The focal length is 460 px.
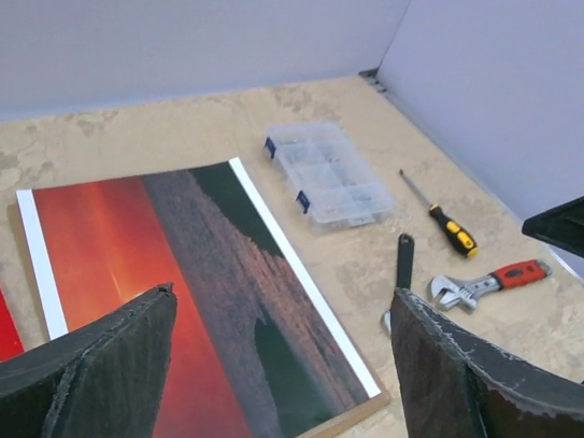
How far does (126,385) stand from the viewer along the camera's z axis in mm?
105

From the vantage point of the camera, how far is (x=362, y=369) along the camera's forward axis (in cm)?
52.8

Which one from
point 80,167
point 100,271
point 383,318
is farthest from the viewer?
point 80,167

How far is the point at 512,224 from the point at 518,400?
2.662 ft

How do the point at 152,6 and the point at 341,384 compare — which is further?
the point at 152,6

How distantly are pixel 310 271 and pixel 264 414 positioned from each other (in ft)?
0.65

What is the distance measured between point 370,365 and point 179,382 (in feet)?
0.72

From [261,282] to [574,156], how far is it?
579 mm

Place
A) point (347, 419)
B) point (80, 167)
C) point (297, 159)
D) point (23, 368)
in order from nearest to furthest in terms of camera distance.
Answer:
1. point (23, 368)
2. point (347, 419)
3. point (80, 167)
4. point (297, 159)

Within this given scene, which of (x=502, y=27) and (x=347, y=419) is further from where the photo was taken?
(x=502, y=27)

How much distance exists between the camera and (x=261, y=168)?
2.378 ft

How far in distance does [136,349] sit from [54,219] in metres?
0.51

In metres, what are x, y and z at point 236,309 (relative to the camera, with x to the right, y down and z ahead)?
(-0.065, 0.105, 0.541)

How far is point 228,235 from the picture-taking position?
61.4cm

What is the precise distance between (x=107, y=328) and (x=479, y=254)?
27.56 inches

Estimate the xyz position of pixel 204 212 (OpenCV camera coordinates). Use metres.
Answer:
(-0.117, -0.009, 0.629)

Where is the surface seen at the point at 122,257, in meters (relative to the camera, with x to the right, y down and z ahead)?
(-0.199, 0.045, 0.548)

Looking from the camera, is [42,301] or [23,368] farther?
[42,301]

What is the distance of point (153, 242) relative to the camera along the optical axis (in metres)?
0.57

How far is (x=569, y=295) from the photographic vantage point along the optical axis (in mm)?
707

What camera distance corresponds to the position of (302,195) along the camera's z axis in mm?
647

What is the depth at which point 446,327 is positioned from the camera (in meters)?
0.11

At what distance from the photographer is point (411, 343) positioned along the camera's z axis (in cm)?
11.8
